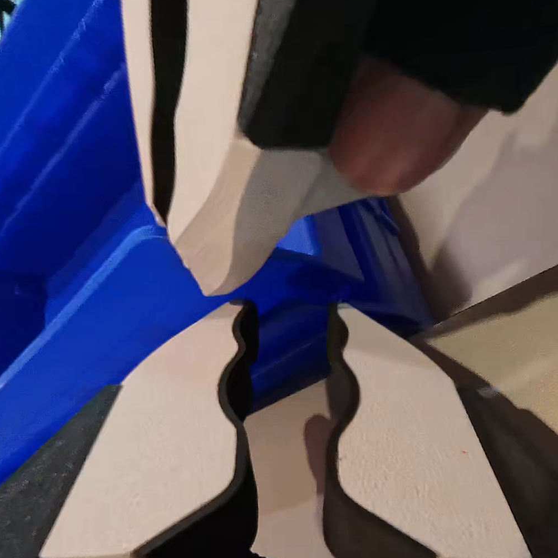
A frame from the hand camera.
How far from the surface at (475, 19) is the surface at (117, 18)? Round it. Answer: 0.25 m
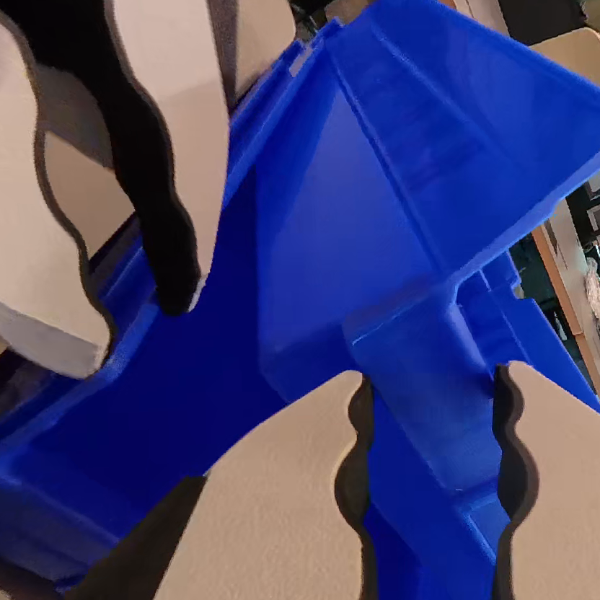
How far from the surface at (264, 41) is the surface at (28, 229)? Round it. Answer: 0.31 m
